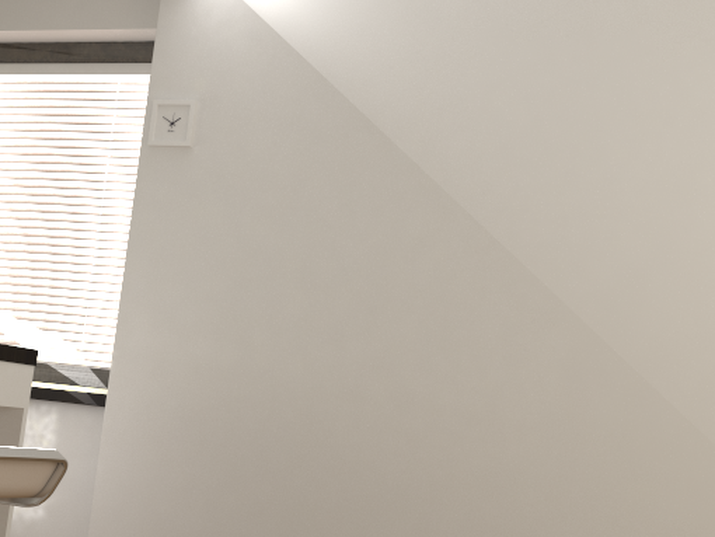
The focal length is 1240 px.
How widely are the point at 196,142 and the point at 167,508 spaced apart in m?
1.35

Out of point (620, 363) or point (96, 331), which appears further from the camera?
point (96, 331)

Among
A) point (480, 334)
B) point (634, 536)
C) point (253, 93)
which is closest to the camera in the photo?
point (634, 536)

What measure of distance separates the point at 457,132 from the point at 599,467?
4.03ft

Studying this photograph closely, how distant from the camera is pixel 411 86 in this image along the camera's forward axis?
443cm

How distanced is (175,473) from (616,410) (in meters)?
1.57

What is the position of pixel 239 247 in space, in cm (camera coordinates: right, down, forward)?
(-43, -8, 454)

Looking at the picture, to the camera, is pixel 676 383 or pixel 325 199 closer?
pixel 676 383

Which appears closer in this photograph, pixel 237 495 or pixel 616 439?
pixel 616 439

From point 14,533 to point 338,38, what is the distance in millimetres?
2252

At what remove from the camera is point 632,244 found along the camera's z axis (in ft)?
13.4

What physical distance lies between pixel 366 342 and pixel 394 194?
1.74 feet

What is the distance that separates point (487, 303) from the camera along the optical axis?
4.22 metres

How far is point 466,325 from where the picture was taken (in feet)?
13.9

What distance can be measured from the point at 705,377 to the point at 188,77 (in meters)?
2.18

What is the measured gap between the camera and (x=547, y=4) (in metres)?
4.31

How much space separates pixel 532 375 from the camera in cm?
413

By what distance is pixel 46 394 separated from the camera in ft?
15.7

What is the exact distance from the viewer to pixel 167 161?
4694 mm

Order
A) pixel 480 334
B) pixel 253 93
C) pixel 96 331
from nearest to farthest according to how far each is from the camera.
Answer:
pixel 480 334
pixel 253 93
pixel 96 331

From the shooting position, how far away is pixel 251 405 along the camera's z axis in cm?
443

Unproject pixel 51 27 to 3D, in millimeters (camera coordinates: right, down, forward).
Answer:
(-1275, -1003, 5100)

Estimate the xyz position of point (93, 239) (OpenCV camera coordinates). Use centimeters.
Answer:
(-109, -12, 509)
